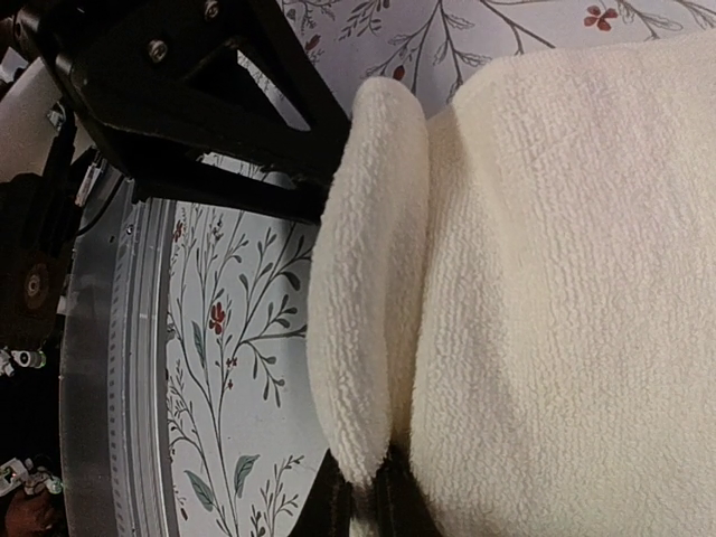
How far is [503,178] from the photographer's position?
0.304 feet

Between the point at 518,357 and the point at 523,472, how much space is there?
0.03 m

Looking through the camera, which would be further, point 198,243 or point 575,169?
point 198,243

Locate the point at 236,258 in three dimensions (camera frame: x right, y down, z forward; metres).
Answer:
(-0.060, -0.003, 0.181)

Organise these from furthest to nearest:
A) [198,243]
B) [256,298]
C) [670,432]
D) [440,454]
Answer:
[198,243] > [256,298] > [440,454] > [670,432]

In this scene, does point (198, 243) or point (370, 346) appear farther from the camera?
point (198, 243)

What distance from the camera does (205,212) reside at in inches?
8.56

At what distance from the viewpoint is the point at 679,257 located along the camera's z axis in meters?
0.06

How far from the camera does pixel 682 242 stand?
62 mm

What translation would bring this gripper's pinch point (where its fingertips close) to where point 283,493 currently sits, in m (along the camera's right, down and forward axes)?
(-0.031, 0.036, 0.035)

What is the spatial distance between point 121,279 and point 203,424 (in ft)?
0.69

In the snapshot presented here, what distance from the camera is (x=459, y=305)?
0.09 metres

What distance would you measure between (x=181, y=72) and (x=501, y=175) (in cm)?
9.3

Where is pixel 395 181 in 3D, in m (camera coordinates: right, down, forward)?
(0.009, -0.021, 0.094)

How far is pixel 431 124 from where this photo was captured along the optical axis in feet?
0.38

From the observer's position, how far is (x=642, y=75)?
72mm

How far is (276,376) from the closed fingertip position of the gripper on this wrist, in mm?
61

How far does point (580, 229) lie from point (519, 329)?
27 mm

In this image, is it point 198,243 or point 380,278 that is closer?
point 380,278

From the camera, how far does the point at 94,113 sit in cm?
7.7

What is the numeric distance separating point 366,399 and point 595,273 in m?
0.06

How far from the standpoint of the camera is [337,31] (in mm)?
174

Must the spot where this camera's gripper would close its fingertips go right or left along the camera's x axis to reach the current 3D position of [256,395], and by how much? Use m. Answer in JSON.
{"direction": "left", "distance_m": 0.044}

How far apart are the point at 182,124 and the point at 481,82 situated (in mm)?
87

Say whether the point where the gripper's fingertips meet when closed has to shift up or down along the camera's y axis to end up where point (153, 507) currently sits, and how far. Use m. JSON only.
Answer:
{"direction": "down", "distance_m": 0.113}

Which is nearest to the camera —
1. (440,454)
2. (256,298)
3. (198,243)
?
(440,454)

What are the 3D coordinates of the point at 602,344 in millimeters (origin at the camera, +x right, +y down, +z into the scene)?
(52, 17, 69)
